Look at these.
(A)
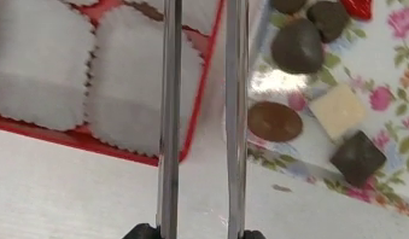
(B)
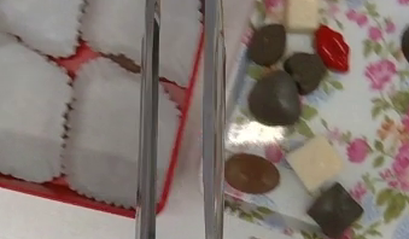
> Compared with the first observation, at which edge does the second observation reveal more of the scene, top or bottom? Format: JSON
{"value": "top"}
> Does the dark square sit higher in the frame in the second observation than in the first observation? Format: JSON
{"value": "no"}
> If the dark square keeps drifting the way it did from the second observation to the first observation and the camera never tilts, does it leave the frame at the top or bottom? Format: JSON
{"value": "top"}
